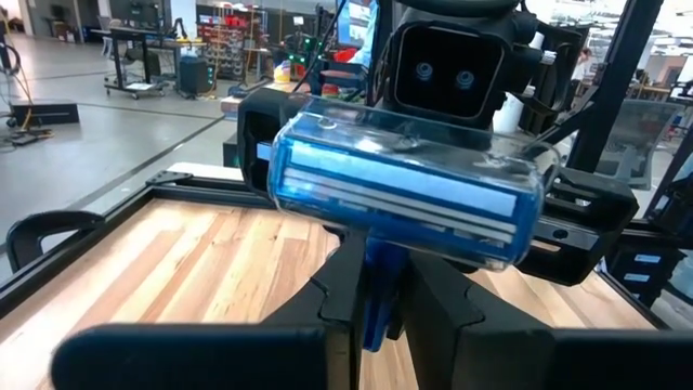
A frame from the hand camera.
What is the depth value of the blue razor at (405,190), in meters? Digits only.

0.074

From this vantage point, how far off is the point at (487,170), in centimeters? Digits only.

7.4

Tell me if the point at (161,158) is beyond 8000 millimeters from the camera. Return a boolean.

False

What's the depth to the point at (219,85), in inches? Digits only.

200.4

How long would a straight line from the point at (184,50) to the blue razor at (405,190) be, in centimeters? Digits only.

575.7

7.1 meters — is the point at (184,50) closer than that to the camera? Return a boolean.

True

